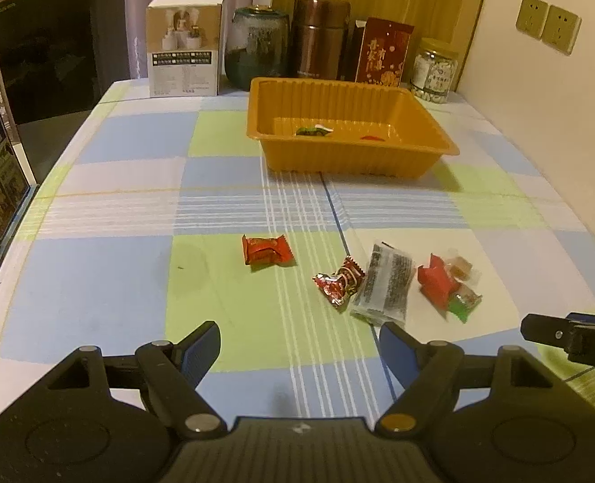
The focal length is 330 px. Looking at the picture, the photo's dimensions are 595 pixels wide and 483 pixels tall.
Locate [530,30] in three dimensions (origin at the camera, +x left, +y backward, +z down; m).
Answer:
(-0.491, -0.467, -0.450)

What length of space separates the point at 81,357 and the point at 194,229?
0.267 m

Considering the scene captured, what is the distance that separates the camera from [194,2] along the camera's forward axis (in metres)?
0.446

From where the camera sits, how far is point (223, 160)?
16.98 inches

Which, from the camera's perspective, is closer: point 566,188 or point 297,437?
point 297,437

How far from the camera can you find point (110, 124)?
478mm

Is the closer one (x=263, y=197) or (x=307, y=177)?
(x=263, y=197)

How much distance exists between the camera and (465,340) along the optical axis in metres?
0.276

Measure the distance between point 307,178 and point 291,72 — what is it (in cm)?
32.9

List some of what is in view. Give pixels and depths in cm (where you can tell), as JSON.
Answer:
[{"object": "ribbed orange plastic tray", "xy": [350, 131]}, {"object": "checked tablecloth", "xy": [99, 276], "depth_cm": 28.0}]

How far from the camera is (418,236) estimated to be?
1.207 ft

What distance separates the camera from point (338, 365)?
0.254 m

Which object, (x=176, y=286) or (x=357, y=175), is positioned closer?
(x=176, y=286)

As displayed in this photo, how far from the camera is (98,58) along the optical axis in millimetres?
615

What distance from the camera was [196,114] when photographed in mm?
519

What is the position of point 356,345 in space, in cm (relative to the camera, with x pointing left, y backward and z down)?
(-5.0, -26.8, 8.7)

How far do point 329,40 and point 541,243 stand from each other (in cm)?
51.4

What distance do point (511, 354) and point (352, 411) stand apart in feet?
0.578
